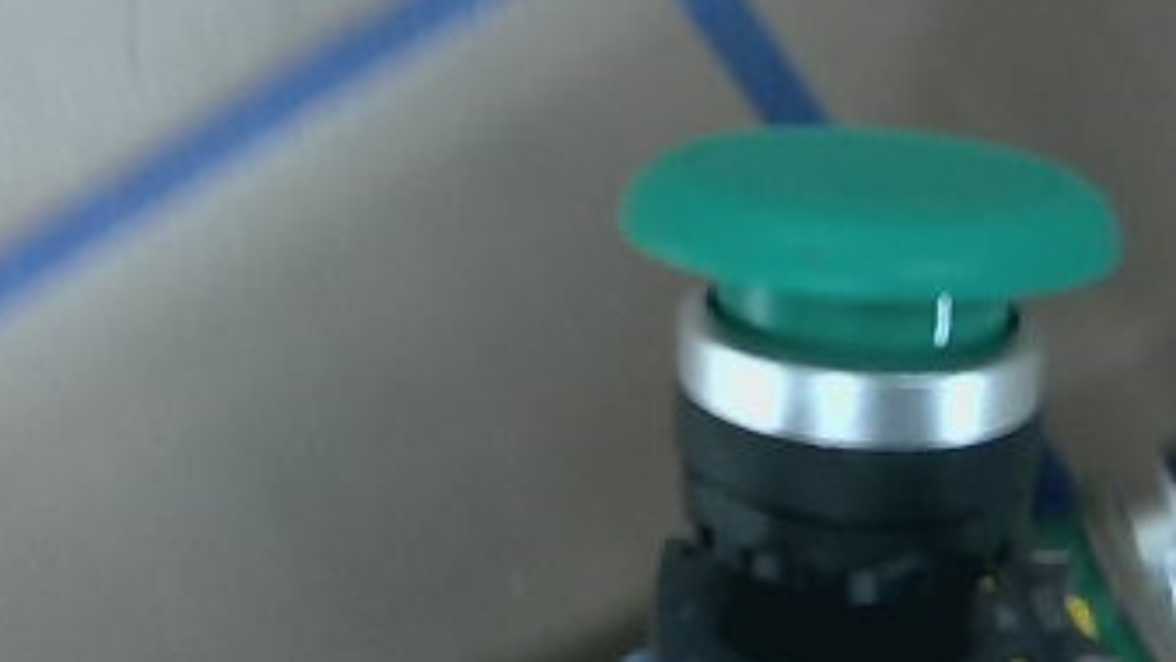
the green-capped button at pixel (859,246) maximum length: 4.2 cm.
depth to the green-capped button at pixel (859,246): 13.5 cm.
